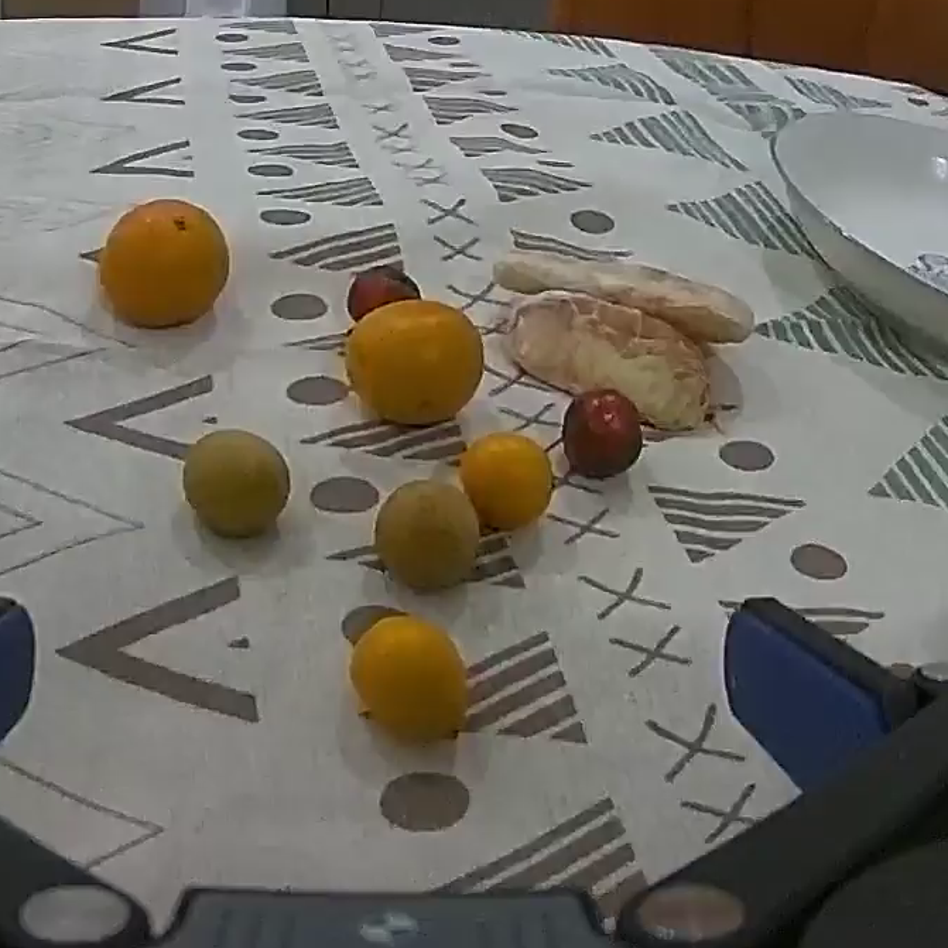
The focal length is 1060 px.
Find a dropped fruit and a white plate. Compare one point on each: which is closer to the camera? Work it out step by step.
Dropped fruit: pixel (233, 475), depth ≈ 25.5 cm
White plate: pixel (947, 233), depth ≈ 45.5 cm
Comparison: 25.5 < 45.5
Closer to the camera: dropped fruit
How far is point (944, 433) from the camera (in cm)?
32.8
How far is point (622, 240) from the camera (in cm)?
41.2
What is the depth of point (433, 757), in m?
0.213
